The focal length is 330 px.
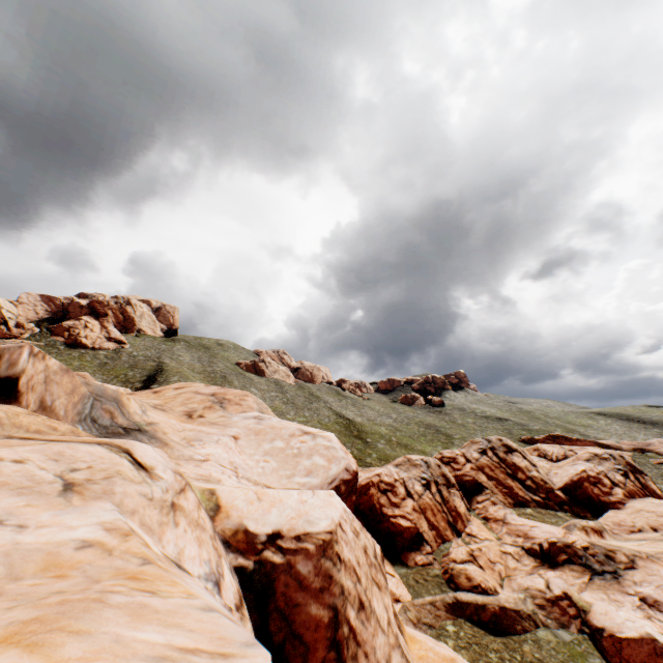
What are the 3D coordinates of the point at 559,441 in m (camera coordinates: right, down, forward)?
(46.08, 22.26, 66.88)

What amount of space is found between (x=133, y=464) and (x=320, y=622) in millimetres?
6536

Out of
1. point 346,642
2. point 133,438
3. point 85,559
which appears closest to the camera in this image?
point 85,559

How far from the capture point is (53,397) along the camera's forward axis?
38.8 feet

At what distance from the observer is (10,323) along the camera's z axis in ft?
236

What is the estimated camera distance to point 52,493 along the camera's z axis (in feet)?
18.4

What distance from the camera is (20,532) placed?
14.6 feet

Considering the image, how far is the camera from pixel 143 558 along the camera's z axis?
434cm

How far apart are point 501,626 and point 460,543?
9.90 m

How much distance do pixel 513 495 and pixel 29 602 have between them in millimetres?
51632

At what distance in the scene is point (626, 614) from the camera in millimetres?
23703

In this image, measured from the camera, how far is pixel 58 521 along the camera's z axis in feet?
16.1

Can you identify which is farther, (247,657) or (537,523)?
(537,523)

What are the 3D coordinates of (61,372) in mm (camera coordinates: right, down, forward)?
(-9934, 1506, 12203)

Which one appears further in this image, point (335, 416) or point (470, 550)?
point (335, 416)

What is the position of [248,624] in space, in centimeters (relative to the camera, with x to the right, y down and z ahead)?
(-184, 645, 731)

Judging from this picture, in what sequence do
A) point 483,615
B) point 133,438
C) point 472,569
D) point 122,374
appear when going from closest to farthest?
point 133,438 → point 483,615 → point 472,569 → point 122,374

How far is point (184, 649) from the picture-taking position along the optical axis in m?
2.44

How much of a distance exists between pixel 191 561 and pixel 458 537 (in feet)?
121

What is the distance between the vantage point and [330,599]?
9.36m

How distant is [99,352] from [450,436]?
80.0 metres

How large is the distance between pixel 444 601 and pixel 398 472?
13276 mm

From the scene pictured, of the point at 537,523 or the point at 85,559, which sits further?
the point at 537,523
